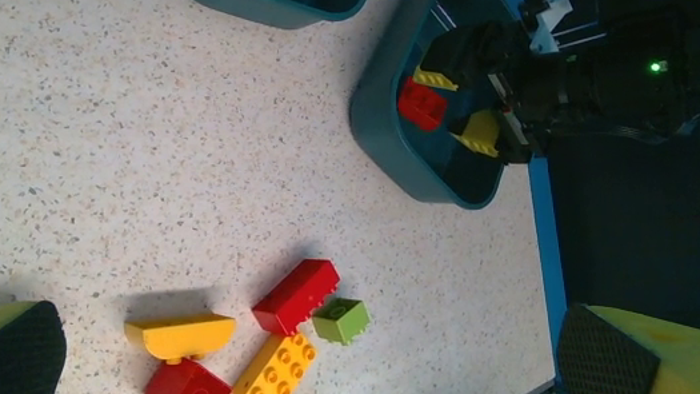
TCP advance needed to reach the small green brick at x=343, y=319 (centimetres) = 22.6
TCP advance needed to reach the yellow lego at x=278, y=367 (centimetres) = 18.8
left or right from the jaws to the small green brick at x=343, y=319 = right
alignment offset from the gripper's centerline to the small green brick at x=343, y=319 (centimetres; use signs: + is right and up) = 2.6, -23.2
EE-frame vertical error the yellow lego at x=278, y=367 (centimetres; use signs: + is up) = -24.1
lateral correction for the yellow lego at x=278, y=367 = left
